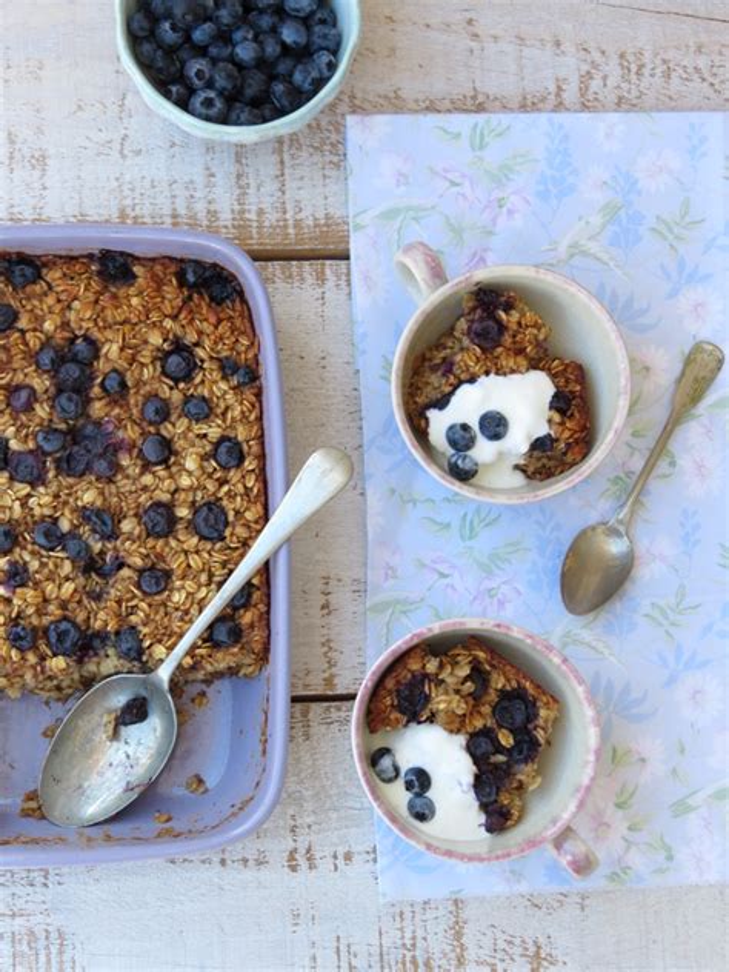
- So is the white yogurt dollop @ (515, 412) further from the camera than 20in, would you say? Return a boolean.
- true
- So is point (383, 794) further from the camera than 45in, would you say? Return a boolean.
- false
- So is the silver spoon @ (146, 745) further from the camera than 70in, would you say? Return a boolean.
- false
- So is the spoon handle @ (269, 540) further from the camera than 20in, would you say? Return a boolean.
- true
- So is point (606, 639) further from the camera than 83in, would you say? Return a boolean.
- false
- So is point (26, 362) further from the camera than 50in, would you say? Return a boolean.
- false
